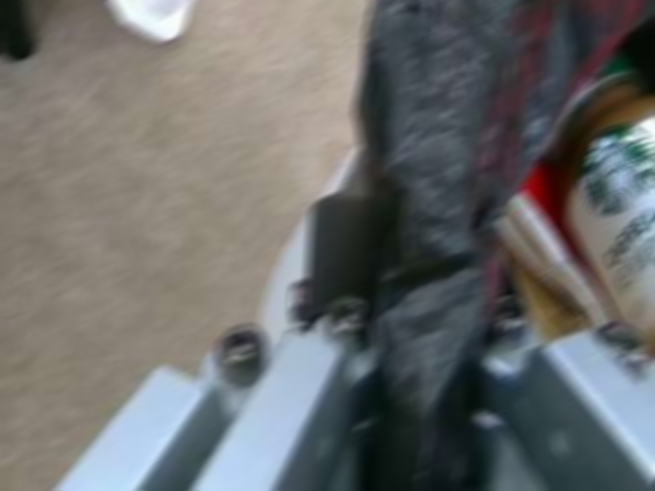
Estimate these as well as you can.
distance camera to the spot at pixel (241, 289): 41.8cm
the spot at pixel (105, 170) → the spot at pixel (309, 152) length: 16.5cm
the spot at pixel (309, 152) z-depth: 47.2cm
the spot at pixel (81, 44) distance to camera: 44.5cm
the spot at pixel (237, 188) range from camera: 44.2cm
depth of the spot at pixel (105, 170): 41.8cm
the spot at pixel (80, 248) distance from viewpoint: 39.5cm
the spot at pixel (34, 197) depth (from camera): 39.8cm
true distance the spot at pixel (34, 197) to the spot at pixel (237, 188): 14.7cm
